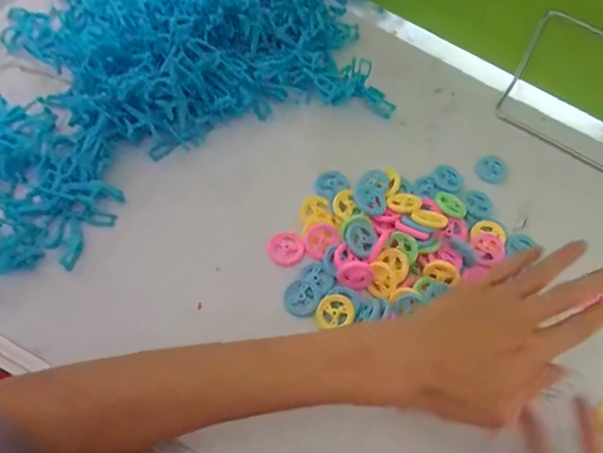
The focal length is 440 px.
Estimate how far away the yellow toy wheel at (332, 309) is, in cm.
34.8
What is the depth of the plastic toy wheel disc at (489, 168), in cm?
42.1
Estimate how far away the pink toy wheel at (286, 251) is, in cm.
37.3
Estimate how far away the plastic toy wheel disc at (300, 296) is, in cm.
35.2
